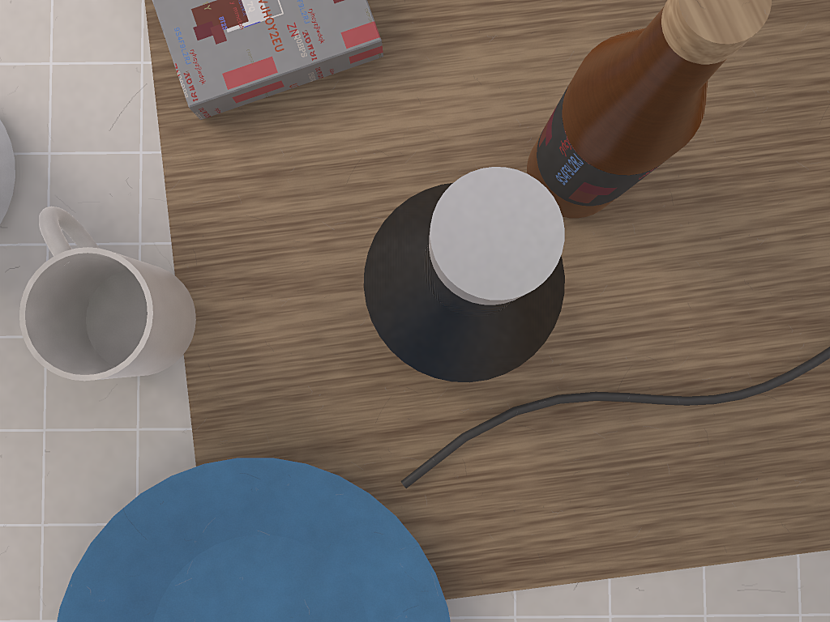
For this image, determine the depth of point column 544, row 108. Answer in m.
Approximately 0.473 meters.
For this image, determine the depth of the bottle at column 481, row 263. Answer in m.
Approximately 0.165 meters.
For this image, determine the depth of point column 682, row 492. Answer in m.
Approximately 0.460 meters.
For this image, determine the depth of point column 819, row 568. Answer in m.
Approximately 0.458 meters.
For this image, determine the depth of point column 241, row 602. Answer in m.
Approximately 0.453 meters.
